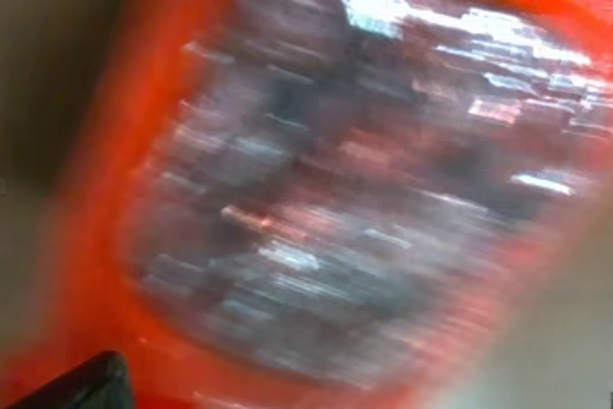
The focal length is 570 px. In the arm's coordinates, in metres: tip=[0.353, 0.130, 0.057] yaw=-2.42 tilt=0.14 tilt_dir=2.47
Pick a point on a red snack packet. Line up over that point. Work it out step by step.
Red snack packet: pixel (377, 161)
Where the gripper would land: (365, 171)
Gap right in the picture ≈ 0.003 m
Gap up in the picture ≈ 0.002 m
Picture right, in the arm's axes = (cos(yaw), sin(yaw)) = (cos(-2.42), sin(-2.42)) = (-0.751, -0.661)
Picture up, in the arm's axes = (-sin(yaw), cos(yaw)) = (0.661, -0.751)
Move = gap right * picture right + gap up * picture up = 0.003 * (-0.751, -0.661) + 0.002 * (0.661, -0.751) = (-0.001, -0.003) m
New position = tip + move = (0.353, 0.130) + (-0.001, -0.003) = (0.352, 0.127) m
Length of the move = sqrt((-0.001)^2 + (-0.003)^2) = 0.003 m
Already lined up (within 0.02 m)? 0.003 < 0.02, so yes
